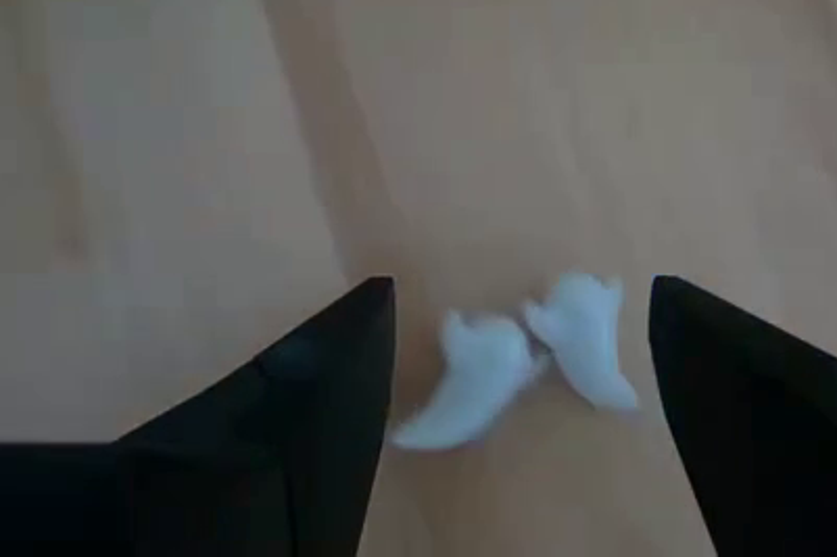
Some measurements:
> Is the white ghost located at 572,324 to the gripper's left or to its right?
Right
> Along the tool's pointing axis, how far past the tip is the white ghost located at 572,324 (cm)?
Roughly 2.7 cm
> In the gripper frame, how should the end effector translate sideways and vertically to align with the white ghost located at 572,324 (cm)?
Right by 1.4 cm, then down by 2.1 cm
